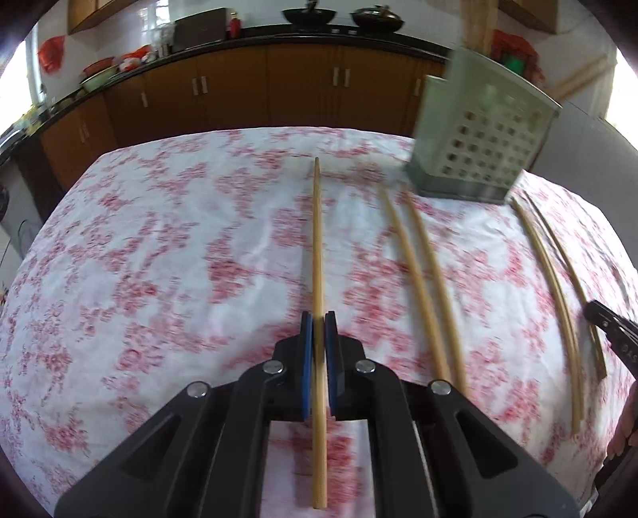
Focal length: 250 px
Prompt: How far into the scene is pixel [250, 416], counting from the camera? Roughly is fine.
Response: I'd estimate 5cm.

Prompt: How far into the scene is the pale green perforated utensil holder near [482, 131], counting from the camera? Roughly is fine.
Response: I'd estimate 15cm.

Prompt: How far into the scene is the long wooden chopstick near [317, 239], counting from the camera? Roughly is fine.
Response: I'd estimate 16cm.

Prompt: How far into the scene is the floral tablecloth near [159, 259], counting from the camera? Roughly is fine.
Response: I'd estimate 15cm.

Prompt: How far into the scene is pixel [282, 415], counting from the camera? Roughly is fine.
Response: I'd estimate 6cm.

